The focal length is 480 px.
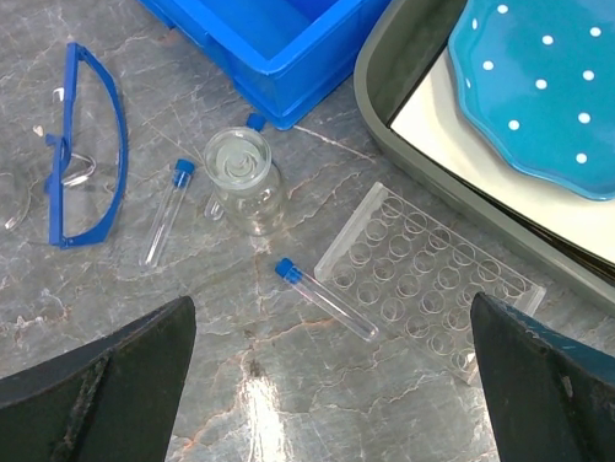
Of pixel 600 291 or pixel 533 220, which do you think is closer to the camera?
pixel 600 291

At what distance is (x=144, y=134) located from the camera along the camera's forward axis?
385mm

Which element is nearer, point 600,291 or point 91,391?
point 91,391

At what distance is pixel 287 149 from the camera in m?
0.374

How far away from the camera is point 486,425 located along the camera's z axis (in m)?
0.309

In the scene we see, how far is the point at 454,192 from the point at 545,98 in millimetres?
101

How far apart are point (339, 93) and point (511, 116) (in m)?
0.134

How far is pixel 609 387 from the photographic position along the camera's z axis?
7.4cm

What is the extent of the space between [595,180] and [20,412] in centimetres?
32.6

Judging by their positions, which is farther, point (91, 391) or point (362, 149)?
point (362, 149)

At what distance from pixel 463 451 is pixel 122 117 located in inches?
13.79

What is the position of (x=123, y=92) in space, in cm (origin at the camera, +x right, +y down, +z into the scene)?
(-14.7, -11.0, 39.7)

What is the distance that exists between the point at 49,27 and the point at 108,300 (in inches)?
9.46

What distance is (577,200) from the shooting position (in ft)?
1.019

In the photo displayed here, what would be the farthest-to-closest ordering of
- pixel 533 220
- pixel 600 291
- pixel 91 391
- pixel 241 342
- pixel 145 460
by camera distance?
pixel 241 342
pixel 533 220
pixel 600 291
pixel 145 460
pixel 91 391

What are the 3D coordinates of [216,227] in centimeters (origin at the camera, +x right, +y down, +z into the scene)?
(-6.6, -0.2, 36.0)

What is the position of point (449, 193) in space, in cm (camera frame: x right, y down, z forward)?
(8.9, -2.3, 29.5)

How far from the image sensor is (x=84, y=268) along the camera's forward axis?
1.172 ft

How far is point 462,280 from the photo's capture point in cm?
33.2

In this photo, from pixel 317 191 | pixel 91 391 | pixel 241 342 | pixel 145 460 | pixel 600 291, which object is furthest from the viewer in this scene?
pixel 317 191

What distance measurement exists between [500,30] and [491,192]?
0.119m

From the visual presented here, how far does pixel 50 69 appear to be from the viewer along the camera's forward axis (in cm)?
40.6

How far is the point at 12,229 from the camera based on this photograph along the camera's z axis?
1.211 ft
